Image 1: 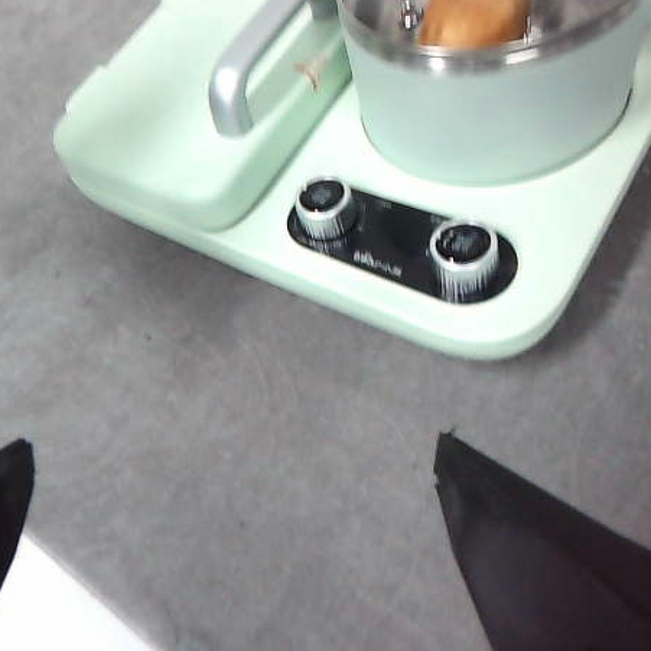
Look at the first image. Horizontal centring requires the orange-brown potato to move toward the left.
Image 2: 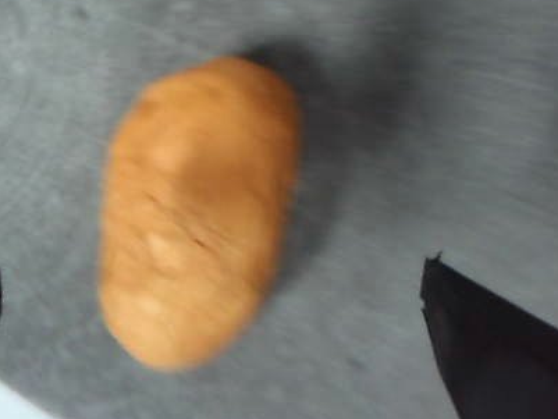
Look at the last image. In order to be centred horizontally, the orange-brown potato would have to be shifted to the right.
